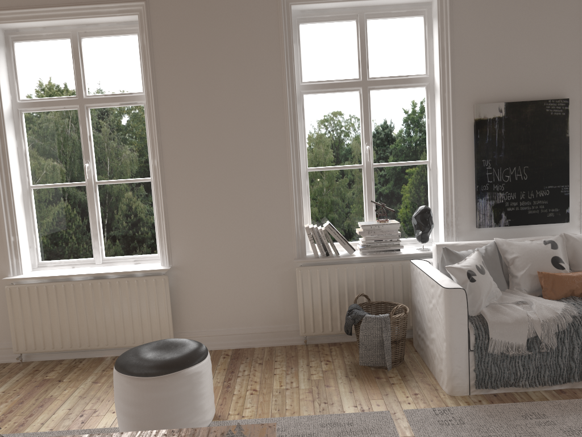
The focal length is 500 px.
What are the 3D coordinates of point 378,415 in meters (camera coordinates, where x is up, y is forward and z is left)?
(-1.06, 2.72, -0.47)

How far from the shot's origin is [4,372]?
3.67 m

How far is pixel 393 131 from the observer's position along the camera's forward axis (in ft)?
12.9

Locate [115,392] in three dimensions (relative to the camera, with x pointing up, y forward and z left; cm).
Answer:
(-90, 260, 91)

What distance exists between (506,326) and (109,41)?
3393mm

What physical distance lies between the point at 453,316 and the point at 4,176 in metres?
3.30

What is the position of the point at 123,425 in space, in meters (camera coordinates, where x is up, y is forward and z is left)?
(-1.06, 2.57, 0.86)

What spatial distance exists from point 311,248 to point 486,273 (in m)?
1.38

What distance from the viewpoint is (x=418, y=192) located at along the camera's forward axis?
3.97 meters

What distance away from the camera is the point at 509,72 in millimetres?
3669

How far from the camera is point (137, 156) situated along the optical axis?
3.93 metres

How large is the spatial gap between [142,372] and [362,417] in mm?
1185

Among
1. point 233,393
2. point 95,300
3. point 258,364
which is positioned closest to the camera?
point 233,393

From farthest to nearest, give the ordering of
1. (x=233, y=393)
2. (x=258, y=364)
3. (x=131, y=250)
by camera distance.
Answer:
1. (x=131, y=250)
2. (x=258, y=364)
3. (x=233, y=393)

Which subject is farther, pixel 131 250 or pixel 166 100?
pixel 131 250

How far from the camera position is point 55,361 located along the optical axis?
12.6 ft

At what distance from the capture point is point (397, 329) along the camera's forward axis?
3406 millimetres

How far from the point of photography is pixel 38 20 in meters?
3.65

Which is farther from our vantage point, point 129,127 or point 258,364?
point 129,127

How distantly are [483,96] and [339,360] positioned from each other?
2.17 m

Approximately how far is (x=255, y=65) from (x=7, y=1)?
71.9 inches

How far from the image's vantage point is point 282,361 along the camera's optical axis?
11.7 feet
